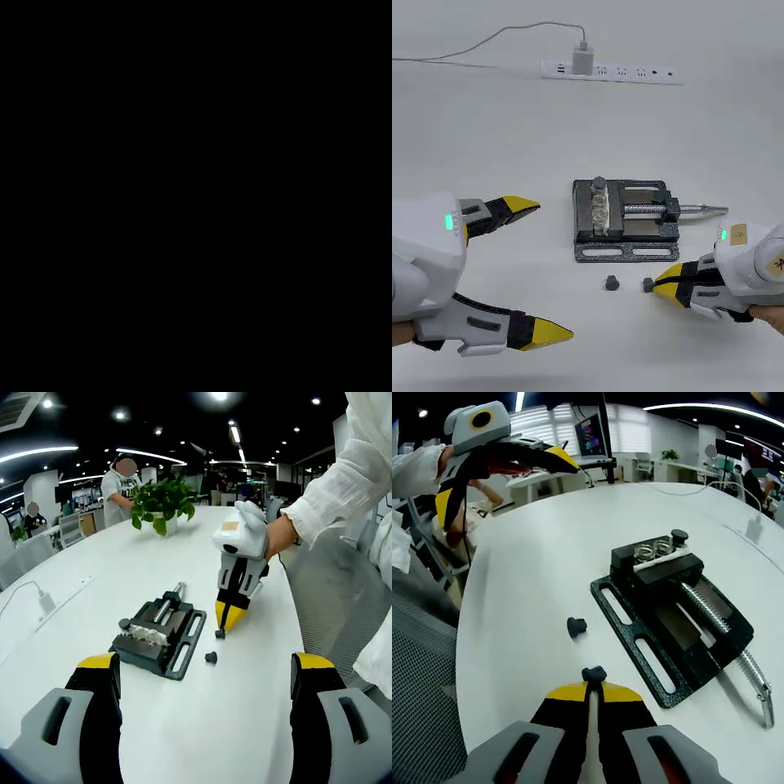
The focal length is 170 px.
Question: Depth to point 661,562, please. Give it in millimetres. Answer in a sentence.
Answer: The estimated depth of point 661,562 from the camera is 150 millimeters.

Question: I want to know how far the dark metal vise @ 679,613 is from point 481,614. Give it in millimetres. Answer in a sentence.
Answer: Measured in 3D, the distance from the dark metal vise @ 679,613 to point 481,614 is 223 millimeters.

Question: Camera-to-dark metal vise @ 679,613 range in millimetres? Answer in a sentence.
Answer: Seen from the camera, the dark metal vise @ 679,613 lies at a depth of 132 millimeters.

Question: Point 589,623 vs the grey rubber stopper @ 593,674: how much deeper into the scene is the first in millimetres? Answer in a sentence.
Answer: Along the depth axis, point 589,623 lies beyond the grey rubber stopper @ 593,674 by 46 millimeters.

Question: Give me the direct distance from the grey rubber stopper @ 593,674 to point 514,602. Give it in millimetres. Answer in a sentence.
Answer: A string stretched from the grey rubber stopper @ 593,674 to point 514,602 would measure 132 millimeters.

